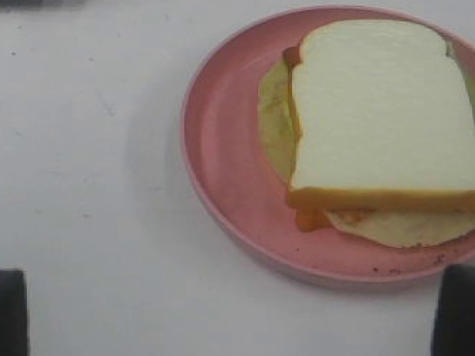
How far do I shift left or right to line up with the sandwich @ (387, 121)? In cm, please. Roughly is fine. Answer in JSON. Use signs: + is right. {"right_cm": 9}
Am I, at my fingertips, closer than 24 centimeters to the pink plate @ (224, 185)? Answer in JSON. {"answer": false}
